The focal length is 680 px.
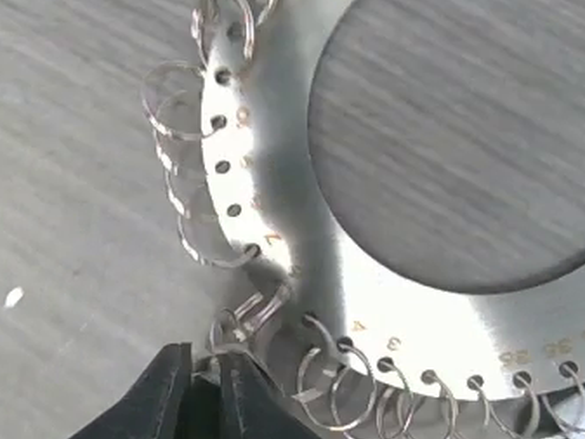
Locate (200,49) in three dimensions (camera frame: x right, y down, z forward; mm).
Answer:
(-24, -44, 180)

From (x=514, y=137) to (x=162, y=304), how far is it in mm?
100

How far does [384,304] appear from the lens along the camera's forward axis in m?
0.179

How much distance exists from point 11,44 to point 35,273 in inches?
2.47

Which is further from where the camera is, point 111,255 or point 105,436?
point 111,255

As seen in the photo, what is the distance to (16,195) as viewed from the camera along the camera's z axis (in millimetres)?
183

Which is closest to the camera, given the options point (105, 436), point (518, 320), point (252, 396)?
point (105, 436)

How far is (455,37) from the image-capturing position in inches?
7.01

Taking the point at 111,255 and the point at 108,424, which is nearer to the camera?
the point at 108,424

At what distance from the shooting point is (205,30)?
18.0cm

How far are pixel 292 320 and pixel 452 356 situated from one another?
0.137ft

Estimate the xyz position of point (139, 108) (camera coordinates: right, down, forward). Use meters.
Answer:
(-0.041, -0.029, 0.181)

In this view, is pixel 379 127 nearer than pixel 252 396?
No

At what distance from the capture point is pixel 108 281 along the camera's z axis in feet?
0.599

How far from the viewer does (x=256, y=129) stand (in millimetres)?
180

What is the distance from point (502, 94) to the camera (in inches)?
7.01

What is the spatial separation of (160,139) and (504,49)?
89 mm

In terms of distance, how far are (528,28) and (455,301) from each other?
0.226 ft

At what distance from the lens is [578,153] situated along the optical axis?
0.584 ft

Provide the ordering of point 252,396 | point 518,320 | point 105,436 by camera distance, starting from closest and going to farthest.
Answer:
point 105,436 → point 252,396 → point 518,320

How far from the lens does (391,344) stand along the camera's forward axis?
0.178 m

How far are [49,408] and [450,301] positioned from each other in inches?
4.49

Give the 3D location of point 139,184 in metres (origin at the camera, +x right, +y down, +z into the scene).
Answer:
(-0.041, -0.009, 0.182)
